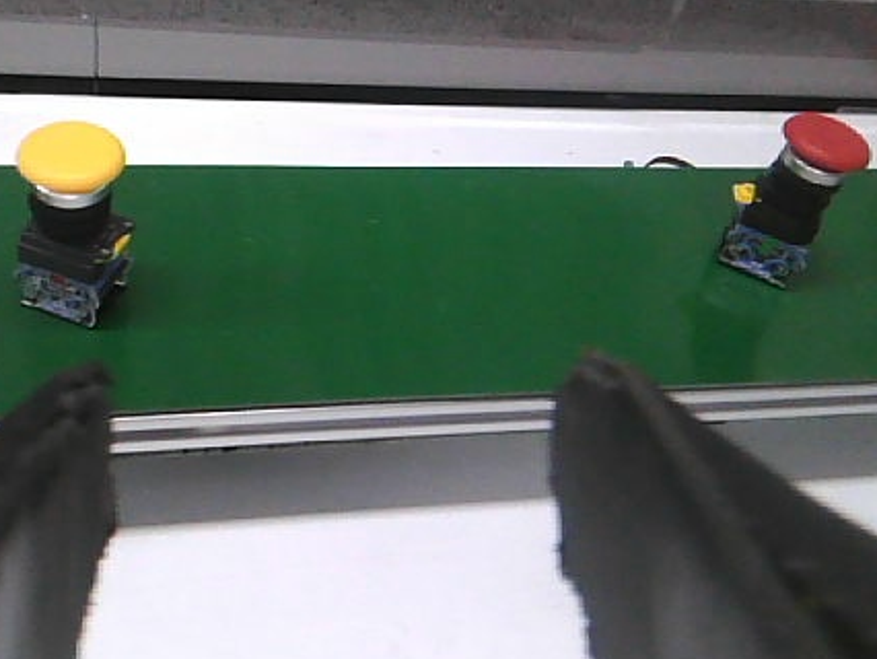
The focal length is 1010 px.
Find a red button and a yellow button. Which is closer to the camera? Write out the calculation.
Red button: at (830, 145), depth ≈ 44.3 cm
Yellow button: at (71, 159), depth ≈ 37.3 cm
Compare the depths: 37.3 < 44.3
Answer: yellow button
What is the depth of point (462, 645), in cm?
39.3
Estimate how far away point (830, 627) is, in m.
0.068
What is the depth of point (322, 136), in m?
0.644
